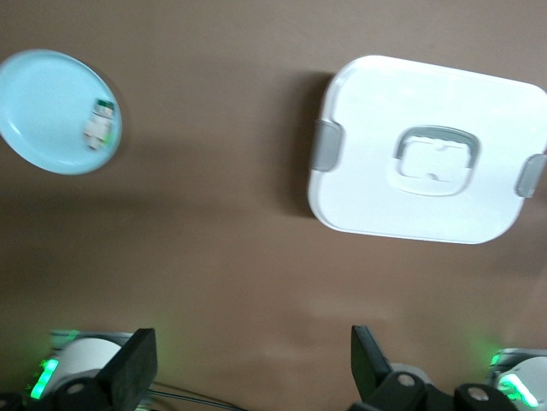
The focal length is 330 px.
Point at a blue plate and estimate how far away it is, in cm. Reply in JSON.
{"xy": [51, 111], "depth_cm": 52.4}
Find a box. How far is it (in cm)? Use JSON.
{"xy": [427, 150], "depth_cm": 45.4}
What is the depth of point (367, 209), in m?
0.477
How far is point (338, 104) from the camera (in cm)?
42.3
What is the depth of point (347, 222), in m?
0.481
